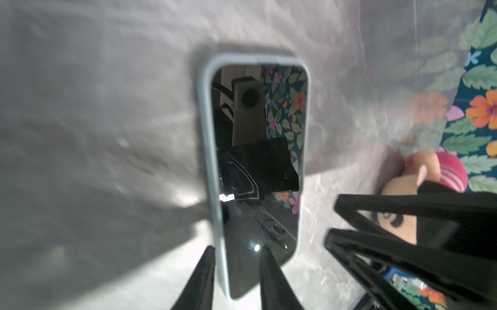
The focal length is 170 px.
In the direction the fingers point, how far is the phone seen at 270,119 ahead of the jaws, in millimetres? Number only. 47
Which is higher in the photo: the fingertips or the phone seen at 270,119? the phone seen at 270,119
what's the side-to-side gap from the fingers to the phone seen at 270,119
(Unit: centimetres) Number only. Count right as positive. +2.1
